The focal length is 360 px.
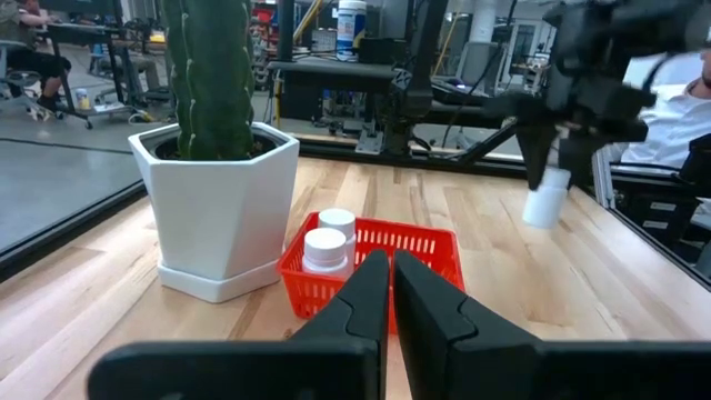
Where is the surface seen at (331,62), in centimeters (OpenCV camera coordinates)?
(-9.1, -47.1, 120.3)

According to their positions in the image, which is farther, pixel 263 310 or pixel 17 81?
pixel 17 81

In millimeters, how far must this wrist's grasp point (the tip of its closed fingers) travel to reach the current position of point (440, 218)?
463

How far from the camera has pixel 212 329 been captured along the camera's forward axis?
32.5cm

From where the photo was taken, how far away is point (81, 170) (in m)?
2.588

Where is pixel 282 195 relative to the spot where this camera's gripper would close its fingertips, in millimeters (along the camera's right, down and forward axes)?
(-84, -27, 240)

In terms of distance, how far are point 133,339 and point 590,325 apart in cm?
44.0

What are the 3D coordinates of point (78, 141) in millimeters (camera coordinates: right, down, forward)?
(-2472, -543, 3135)

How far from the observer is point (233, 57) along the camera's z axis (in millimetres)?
287

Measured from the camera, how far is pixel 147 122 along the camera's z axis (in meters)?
3.579

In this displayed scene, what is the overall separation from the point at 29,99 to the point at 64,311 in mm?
4221

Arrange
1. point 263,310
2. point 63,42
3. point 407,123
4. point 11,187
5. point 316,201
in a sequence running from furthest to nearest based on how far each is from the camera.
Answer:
1. point 63,42
2. point 11,187
3. point 407,123
4. point 316,201
5. point 263,310

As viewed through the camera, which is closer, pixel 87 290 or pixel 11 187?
pixel 87 290

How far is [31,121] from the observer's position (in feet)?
11.574

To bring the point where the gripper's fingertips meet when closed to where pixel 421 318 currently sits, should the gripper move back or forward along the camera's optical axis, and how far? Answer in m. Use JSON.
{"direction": "back", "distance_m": 0.036}

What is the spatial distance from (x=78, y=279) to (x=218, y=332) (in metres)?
0.171

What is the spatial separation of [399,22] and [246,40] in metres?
1.128

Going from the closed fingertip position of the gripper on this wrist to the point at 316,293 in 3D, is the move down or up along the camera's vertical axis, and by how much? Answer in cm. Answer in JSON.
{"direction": "down", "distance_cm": 6.3}

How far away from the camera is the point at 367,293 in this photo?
75 millimetres

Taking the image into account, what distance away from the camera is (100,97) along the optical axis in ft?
11.659

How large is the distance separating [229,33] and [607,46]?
1.215 feet

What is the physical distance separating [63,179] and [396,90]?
2722 millimetres

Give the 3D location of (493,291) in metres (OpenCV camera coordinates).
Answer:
(0.154, 0.101, 0.408)

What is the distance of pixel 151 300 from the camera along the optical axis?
1.145 ft

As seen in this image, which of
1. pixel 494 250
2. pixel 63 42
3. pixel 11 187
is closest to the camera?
pixel 494 250

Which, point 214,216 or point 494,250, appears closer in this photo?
point 214,216

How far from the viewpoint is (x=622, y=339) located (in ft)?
1.157
